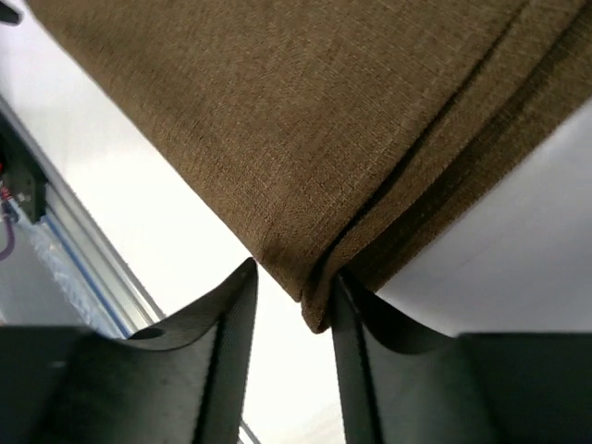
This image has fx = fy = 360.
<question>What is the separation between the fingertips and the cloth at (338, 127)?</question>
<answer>5.9cm</answer>
